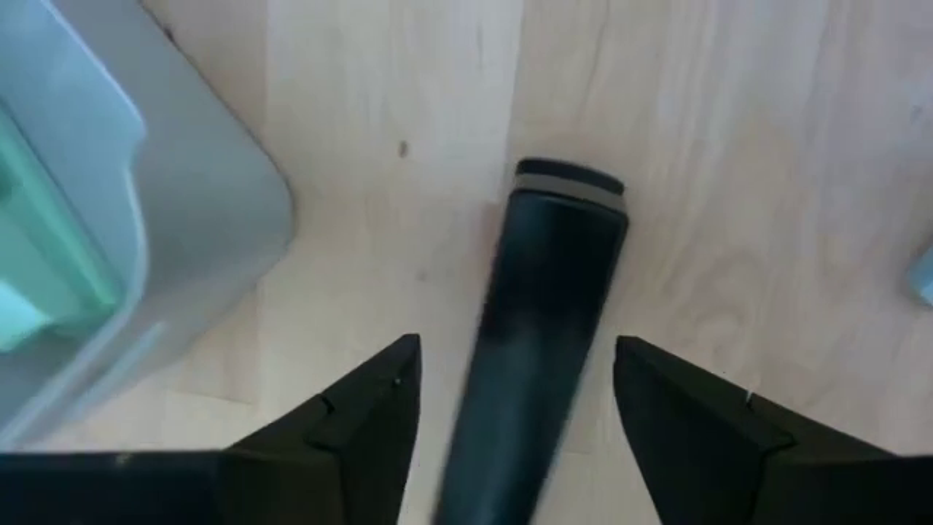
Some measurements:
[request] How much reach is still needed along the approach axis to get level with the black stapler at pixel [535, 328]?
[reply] Estimated 34 millimeters.
